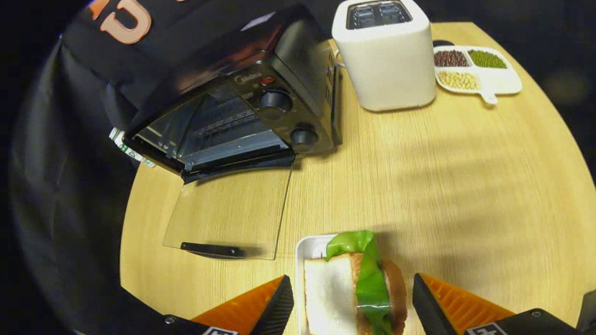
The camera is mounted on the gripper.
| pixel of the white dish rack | Not found. |
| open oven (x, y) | (x=234, y=103) |
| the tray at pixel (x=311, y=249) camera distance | 276 mm. |
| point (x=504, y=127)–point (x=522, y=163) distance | 73 mm. |
